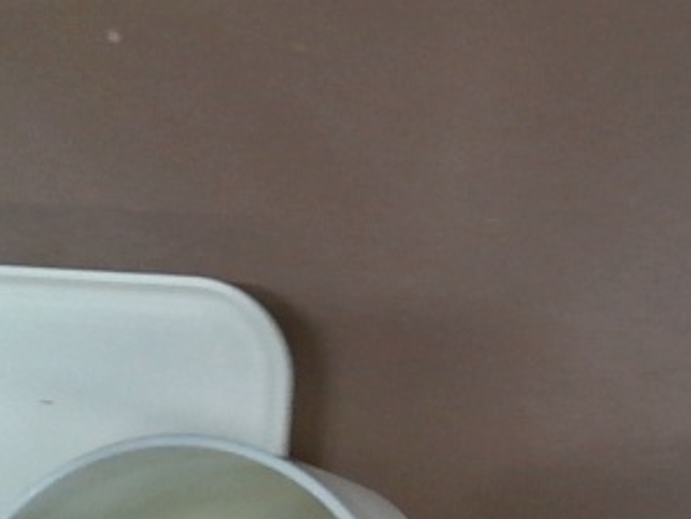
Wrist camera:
The surface at (615,494): less than 200 mm from camera?
A. No
B. Yes
A. No

From the surface at (385,382), how far is the surface at (615,494)?
A. 55 mm
B. 83 mm
C. 126 mm
D. 189 mm
B. 83 mm

How far apart, point to point, are the surface at (282,510) and the surface at (285,143)?
A. 31 mm
B. 140 mm
C. 84 mm
D. 51 mm
B. 140 mm

What depth does the camera see the surface at (250,45) at?
A. 317 mm
B. 551 mm
A. 317 mm

For this image, is the camera closer to the surface at (285,143) or not, when compared with the surface at (196,503)?
A. No
B. Yes
A. No

Quick one: depth of the surface at (282,510)?
A. 350 mm
B. 210 mm
C. 126 mm
D. 76 mm
B. 210 mm

distance from camera to the surface at (385,382)?
A. 453 mm
B. 297 mm
B. 297 mm

i need the depth for the surface at (98,82)
A. 325 mm
B. 495 mm
A. 325 mm

